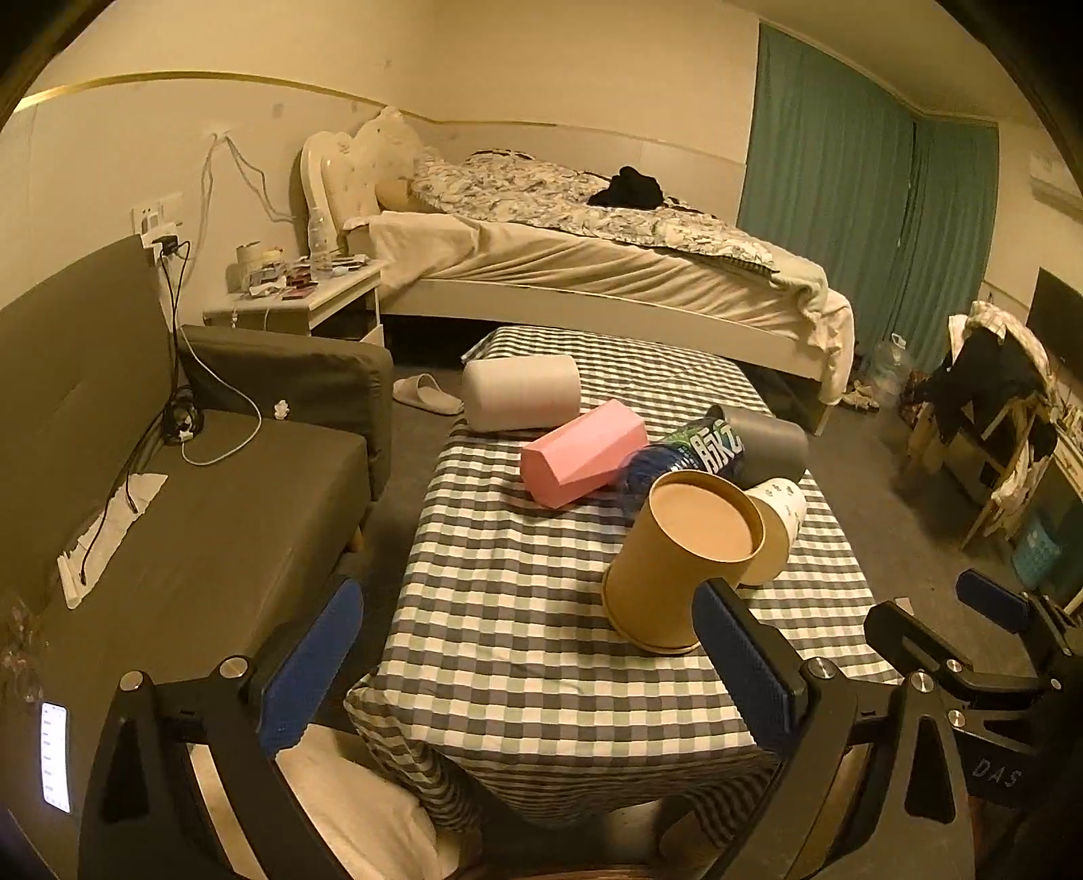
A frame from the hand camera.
**Cutting a strip off one side of this photo to lose the pink block at (569, 462) but keep the white paper cup at (780, 502), which side should I cut, left or right?**
Left.

**If the picture were reflected across its vertical centre line, is the pink block at (569, 462) then to the right or left of the white paper cup at (780, 502)?**
Right.

